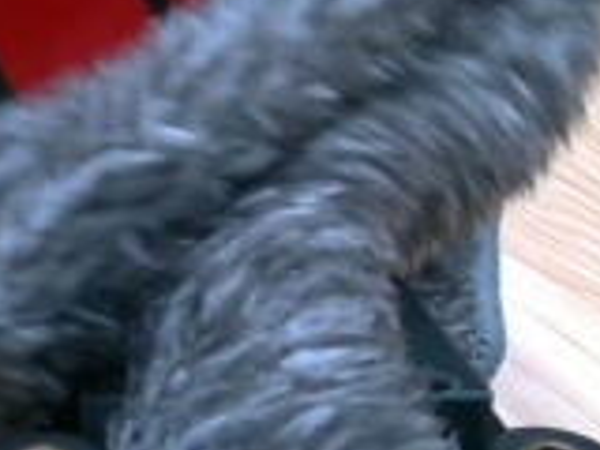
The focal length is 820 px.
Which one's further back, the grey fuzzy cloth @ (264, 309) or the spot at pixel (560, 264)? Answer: the spot at pixel (560, 264)
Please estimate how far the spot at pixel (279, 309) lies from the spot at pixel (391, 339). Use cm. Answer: roughly 1.1 centimetres
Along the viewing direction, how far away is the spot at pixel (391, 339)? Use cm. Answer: roughly 8.0 centimetres
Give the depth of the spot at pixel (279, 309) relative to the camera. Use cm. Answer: roughly 7.7 centimetres
